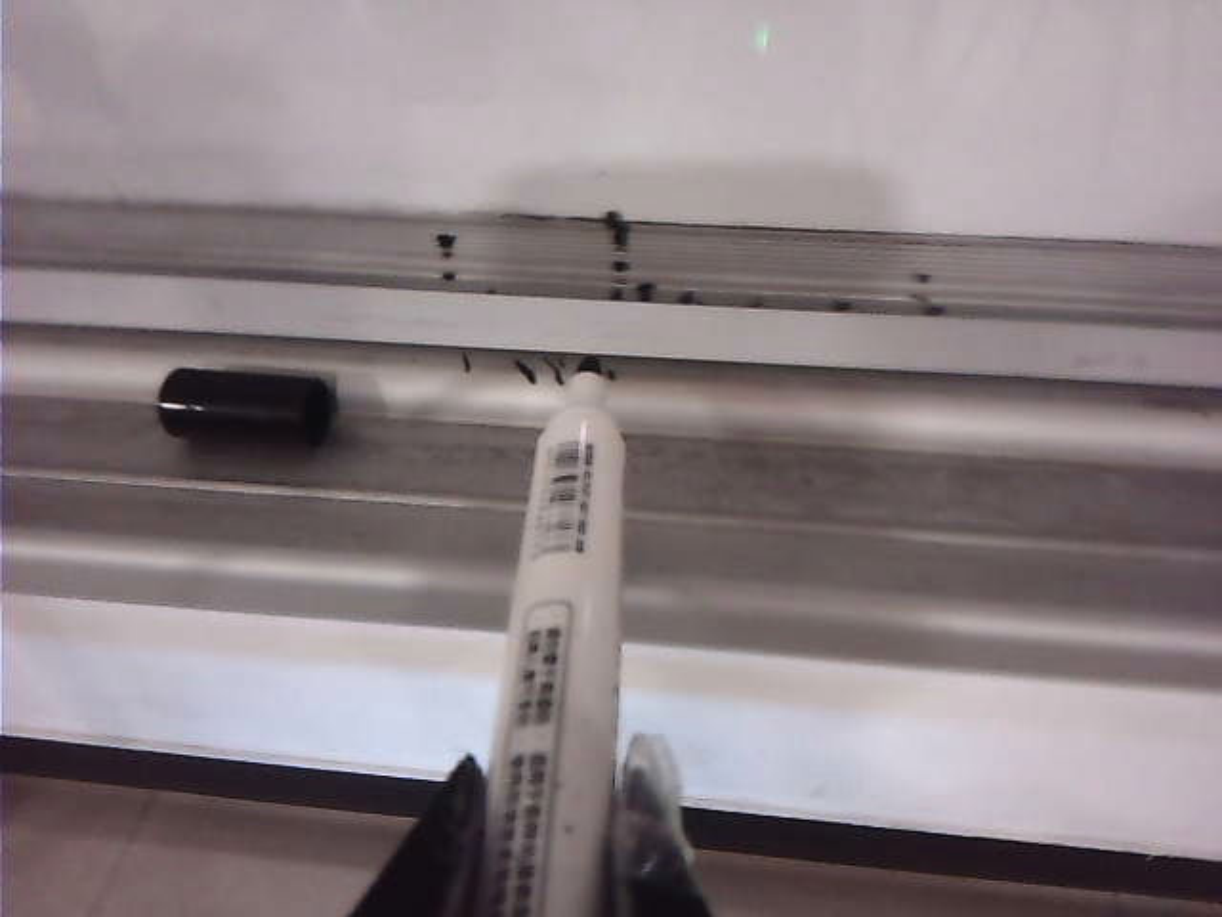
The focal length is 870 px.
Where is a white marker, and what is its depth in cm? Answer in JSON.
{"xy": [554, 753], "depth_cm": 9.3}
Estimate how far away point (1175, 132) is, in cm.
15.7
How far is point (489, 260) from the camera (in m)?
0.185
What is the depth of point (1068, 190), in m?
0.166
